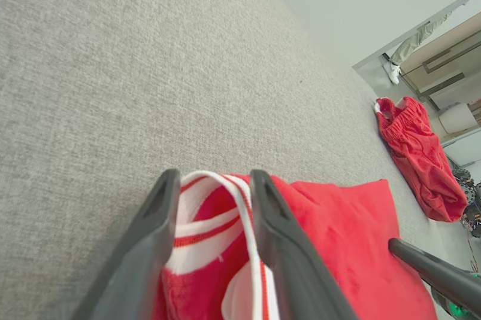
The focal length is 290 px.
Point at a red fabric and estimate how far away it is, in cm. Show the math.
Position in the image: (416, 150)
Edge pixels: (395, 105), (449, 221)
Apparent size = √((449 − 395)² + (221 − 105)²) = 128 px
Physical size ≈ 17.7 cm
Depth = focal length × physical size ÷ apparent size = 290 × 17.7 ÷ 128 = 40.1 cm
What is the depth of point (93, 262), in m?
0.104
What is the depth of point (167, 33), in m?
0.162
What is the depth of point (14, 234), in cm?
9.1
